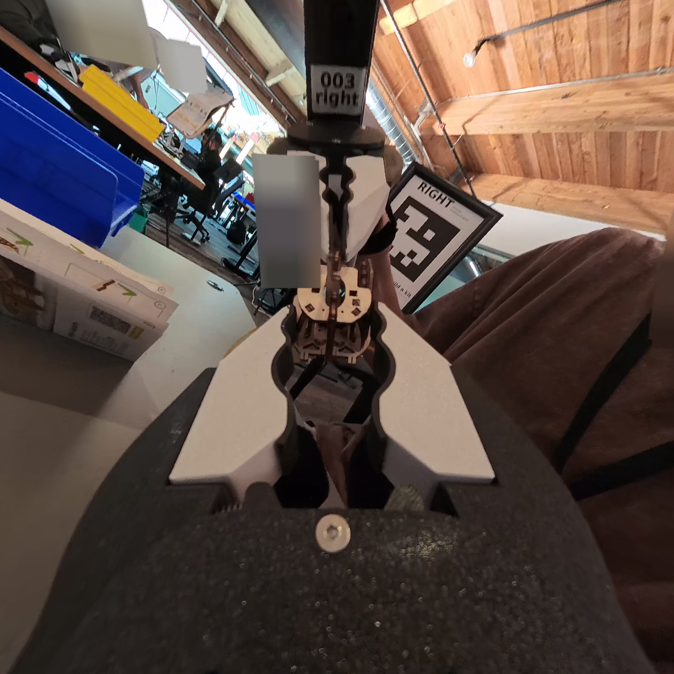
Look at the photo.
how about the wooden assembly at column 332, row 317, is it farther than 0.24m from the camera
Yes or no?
No
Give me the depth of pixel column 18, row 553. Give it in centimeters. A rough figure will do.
I'd say 11cm.
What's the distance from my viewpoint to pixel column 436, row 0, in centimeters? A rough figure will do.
Somewhere near 235cm.
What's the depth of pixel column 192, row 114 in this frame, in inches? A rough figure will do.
Approximately 79in.
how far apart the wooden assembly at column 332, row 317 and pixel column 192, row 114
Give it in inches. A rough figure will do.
Best guess: 105in.
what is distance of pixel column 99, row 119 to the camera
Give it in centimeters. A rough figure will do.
It's about 120cm away.
